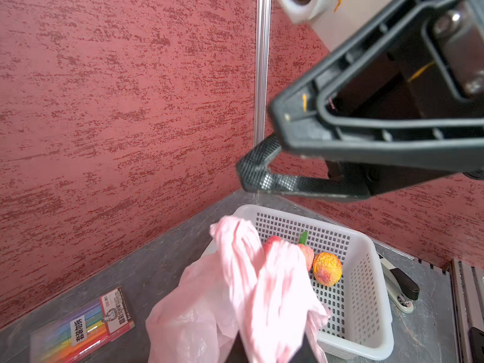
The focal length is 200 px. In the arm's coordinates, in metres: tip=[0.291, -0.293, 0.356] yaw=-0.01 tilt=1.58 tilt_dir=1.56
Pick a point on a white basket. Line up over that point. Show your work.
White basket: pixel (356, 333)
Spot straight below the gripper: (271, 295)
Gap right in the picture ≈ 0.184 m
Gap up in the picture ≈ 0.161 m (measured in the arm's xy plane; from this camera angle, the point appears below the landing spot)
Picture right, in the arm's axes = (cos(yaw), sin(yaw)) = (cos(-0.01), sin(-0.01)) = (1.000, -0.010)
Picture up, in the arm's axes = (-sin(yaw), cos(yaw)) = (0.010, 1.000)
Move = gap right × picture right + gap up × picture up = 0.184 × (1.000, -0.010) + 0.161 × (0.010, 1.000) = (0.186, 0.159) m
Target = tip + move = (0.291, -0.293) + (0.186, 0.159) = (0.477, -0.134) m
Length of the move = √(0.186² + 0.159²) = 0.245 m
Lined up already (within 0.02 m)? 0.245 ≥ 0.02, so no
